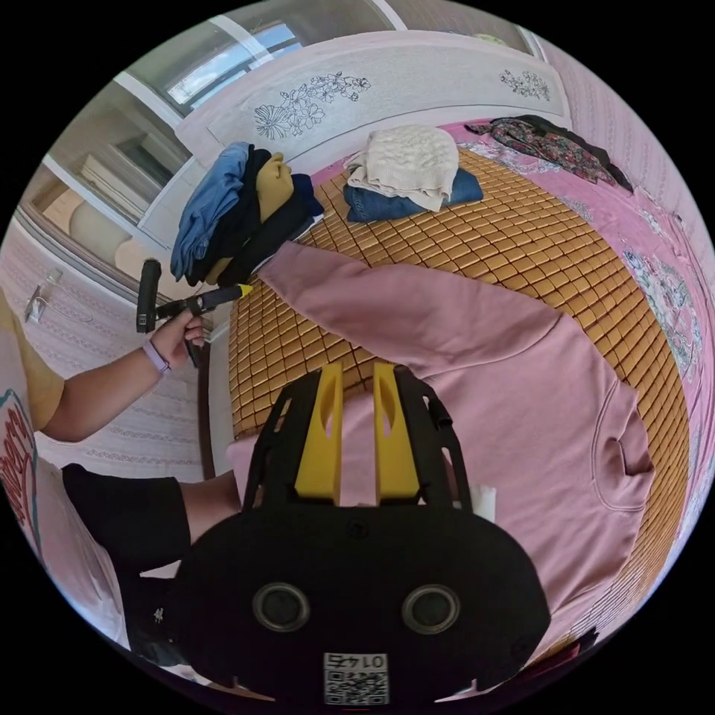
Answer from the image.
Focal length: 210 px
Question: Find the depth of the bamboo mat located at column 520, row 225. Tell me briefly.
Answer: Approximately 10 inches.

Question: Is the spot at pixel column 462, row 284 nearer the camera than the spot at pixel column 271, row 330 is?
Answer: Yes

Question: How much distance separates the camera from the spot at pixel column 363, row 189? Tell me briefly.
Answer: It's about 12 inches away.

